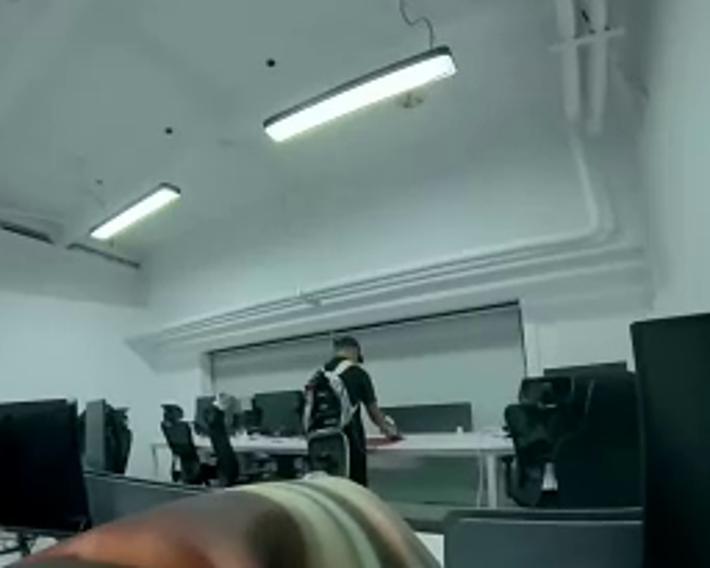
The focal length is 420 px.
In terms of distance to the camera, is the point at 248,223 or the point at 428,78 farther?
the point at 248,223

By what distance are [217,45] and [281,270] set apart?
219.5 cm

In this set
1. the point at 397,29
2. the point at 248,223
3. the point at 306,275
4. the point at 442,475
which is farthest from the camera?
the point at 248,223

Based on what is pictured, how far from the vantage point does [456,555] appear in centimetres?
45.9

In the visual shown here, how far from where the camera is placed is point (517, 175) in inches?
131.84

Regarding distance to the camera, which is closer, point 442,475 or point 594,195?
point 594,195

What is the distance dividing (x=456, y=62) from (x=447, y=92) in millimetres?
299

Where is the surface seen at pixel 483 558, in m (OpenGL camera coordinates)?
(0.173, -0.321, -0.443)

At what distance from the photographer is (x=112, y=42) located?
7.663 feet

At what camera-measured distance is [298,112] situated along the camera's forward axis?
8.062ft

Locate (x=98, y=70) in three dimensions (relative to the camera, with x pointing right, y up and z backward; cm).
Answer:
(-166.1, 157.8, -249.5)

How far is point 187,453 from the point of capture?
136.06 inches

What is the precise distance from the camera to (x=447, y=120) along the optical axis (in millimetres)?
3412

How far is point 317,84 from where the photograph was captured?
306.2cm

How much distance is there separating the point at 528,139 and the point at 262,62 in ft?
6.745

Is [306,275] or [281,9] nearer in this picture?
[281,9]

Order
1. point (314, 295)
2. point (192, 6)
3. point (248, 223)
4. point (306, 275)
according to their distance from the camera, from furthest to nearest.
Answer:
point (248, 223), point (306, 275), point (314, 295), point (192, 6)

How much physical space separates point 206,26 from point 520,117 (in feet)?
7.839

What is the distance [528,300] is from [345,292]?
1.464 meters

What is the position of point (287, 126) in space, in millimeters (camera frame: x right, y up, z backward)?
(-383, 973, -2543)

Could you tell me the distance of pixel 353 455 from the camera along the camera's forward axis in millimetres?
2605

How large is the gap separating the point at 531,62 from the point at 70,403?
10.813 ft

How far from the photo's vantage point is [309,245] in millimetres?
4119
